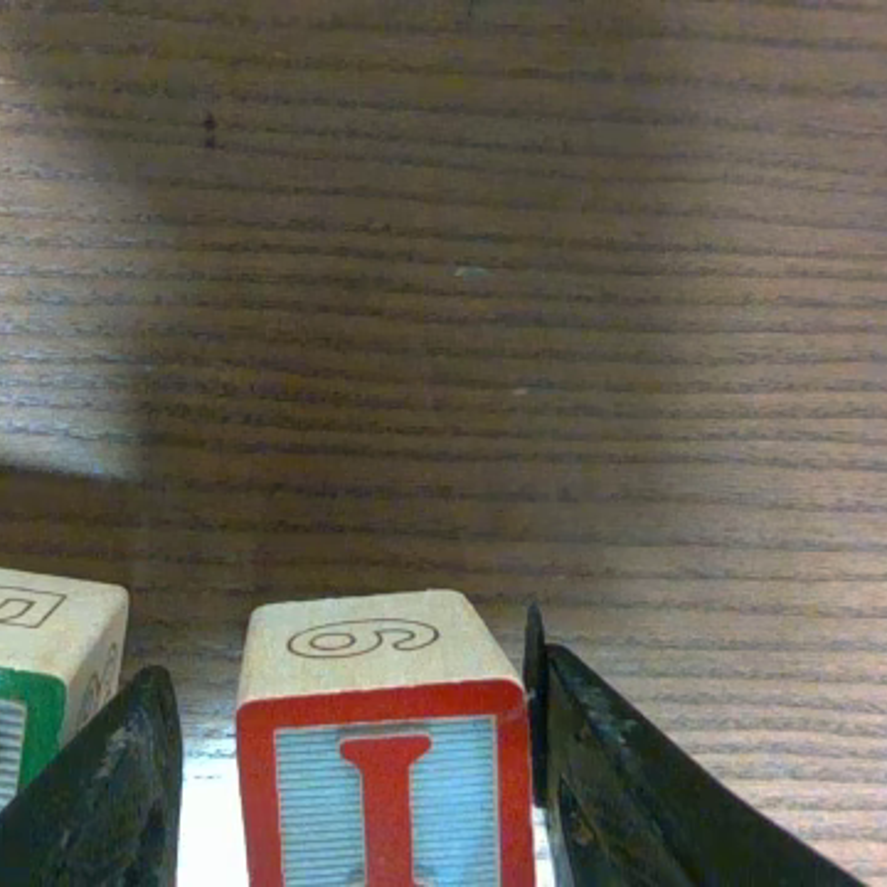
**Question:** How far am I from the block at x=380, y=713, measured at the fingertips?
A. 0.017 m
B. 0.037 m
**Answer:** A. 0.017 m

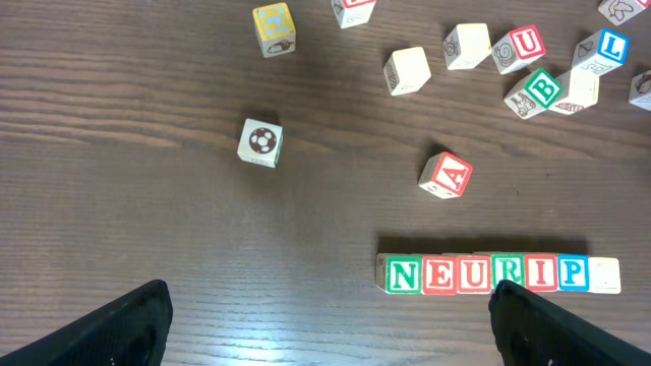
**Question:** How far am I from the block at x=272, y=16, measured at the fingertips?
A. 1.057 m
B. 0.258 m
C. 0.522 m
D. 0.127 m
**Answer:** B. 0.258 m

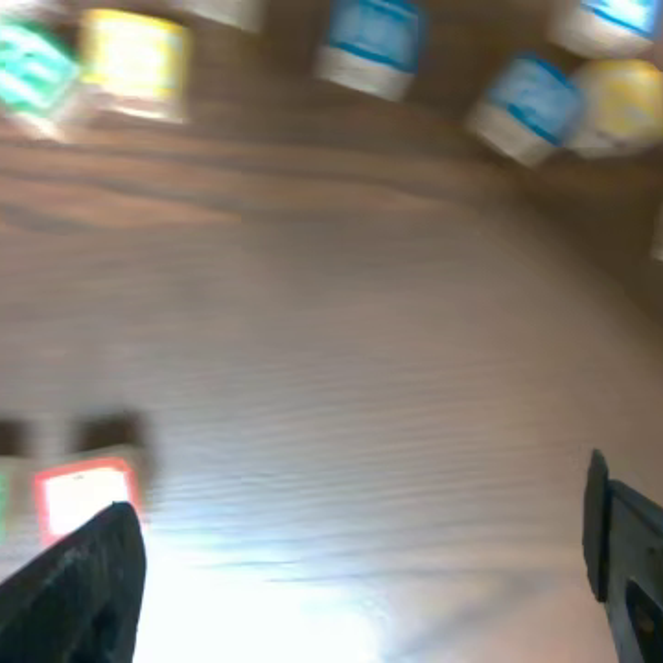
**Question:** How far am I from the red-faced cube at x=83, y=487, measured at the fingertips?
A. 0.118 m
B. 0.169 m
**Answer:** B. 0.169 m

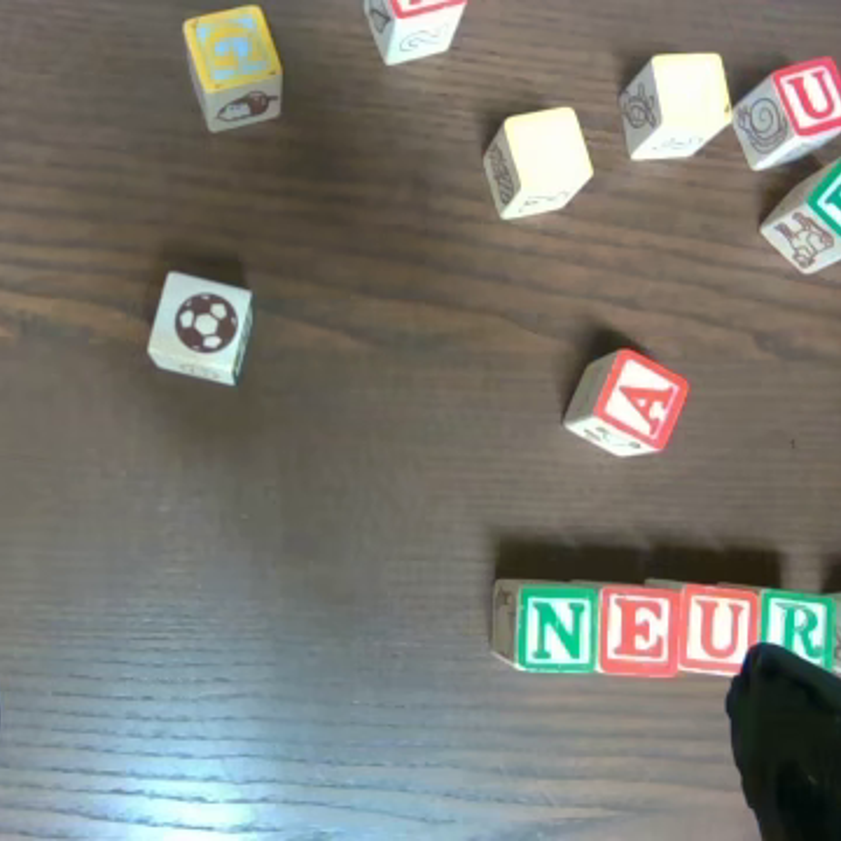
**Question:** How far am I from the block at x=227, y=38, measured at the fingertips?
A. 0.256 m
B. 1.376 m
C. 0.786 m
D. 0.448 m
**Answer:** A. 0.256 m

